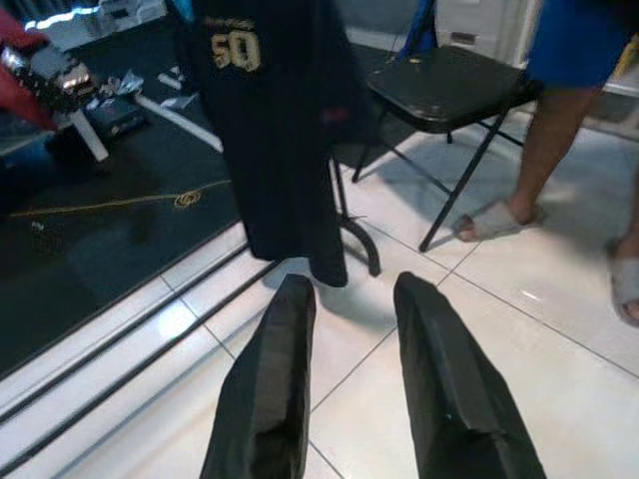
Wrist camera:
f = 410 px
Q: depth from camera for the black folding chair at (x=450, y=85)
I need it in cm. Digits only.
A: 95.2
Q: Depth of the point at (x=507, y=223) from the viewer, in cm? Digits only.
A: 105.8
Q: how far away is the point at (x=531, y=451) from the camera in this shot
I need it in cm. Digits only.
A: 6.4
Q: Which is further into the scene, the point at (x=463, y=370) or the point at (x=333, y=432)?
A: point at (x=333, y=432)
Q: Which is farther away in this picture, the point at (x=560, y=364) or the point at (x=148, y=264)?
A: point at (x=148, y=264)
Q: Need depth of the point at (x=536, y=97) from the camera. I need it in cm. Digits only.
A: 91.2
